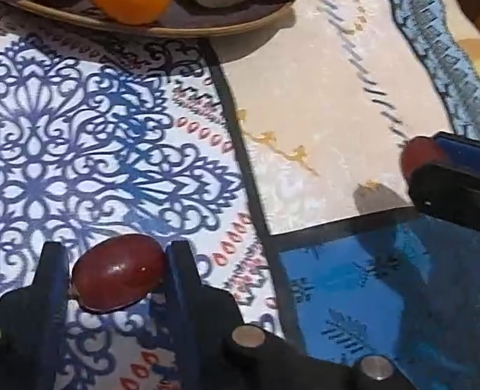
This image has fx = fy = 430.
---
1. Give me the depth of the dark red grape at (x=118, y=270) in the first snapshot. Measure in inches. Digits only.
4.4
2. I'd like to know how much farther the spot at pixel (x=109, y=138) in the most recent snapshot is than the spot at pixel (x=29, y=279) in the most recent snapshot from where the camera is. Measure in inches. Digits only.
1.2
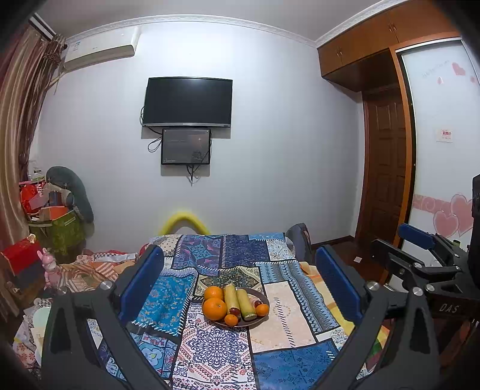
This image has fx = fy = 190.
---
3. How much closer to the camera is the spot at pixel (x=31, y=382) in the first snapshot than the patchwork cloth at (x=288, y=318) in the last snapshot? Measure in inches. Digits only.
13.9
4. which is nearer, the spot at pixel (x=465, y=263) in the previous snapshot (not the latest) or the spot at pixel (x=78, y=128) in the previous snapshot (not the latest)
spot at pixel (x=78, y=128) in the previous snapshot (not the latest)
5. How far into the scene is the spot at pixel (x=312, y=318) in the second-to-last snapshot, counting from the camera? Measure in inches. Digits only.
5.8
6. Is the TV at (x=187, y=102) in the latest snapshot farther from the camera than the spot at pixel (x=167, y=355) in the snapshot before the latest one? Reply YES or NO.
YES
